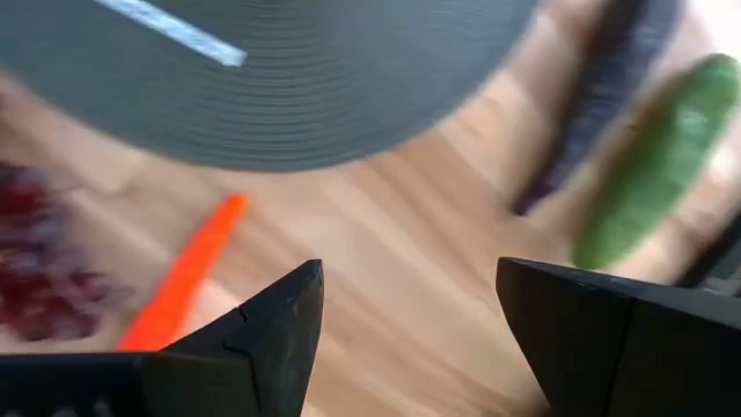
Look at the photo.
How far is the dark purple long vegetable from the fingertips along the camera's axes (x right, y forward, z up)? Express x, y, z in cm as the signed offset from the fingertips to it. (12.6, 11.8, 8.6)
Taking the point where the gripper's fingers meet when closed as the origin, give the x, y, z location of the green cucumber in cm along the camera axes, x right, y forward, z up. (16.7, 13.0, 4.9)
